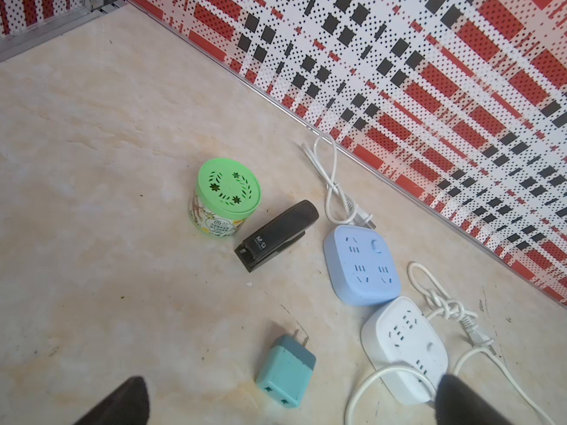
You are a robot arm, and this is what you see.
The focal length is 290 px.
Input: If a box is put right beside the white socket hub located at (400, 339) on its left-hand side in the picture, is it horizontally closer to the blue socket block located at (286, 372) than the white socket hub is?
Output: yes
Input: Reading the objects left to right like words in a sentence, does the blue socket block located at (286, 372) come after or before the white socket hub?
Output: before
